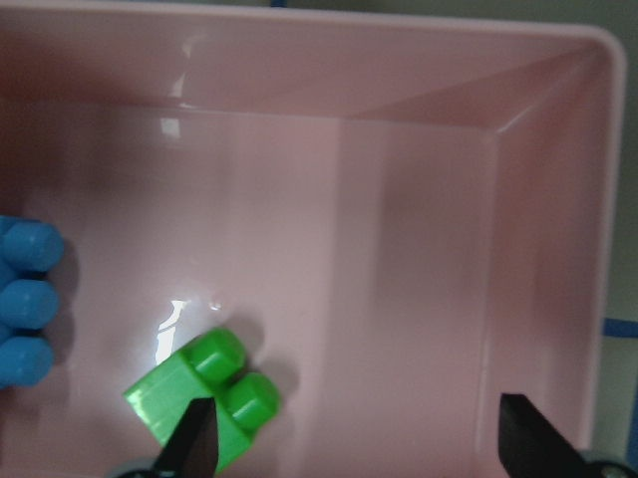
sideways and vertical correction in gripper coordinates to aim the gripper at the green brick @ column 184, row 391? left: 0.083 metres, then down: 0.029 metres
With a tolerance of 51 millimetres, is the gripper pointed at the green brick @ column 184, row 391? no
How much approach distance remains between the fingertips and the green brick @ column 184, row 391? 0.077 metres
